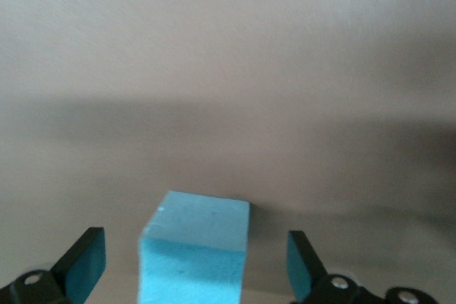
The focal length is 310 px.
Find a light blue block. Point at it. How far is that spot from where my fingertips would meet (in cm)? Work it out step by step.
Where the fingertips would meet: pixel (196, 246), depth ≈ 16.4 cm
Light blue block: pixel (194, 252), depth ≈ 16.7 cm
Forward = object depth - fingertip depth = 16.7 - 16.4 = 0.3 cm
Right of the fingertips ≈ -0.1 cm
Down from the fingertips ≈ 0.5 cm
Total distance = √(forward² + right² + down²) = √(0.3² + (-0.1)² + 0.5²) = 0.6 cm
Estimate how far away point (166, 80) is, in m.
0.21
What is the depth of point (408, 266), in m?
0.22
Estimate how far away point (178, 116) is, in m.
0.21
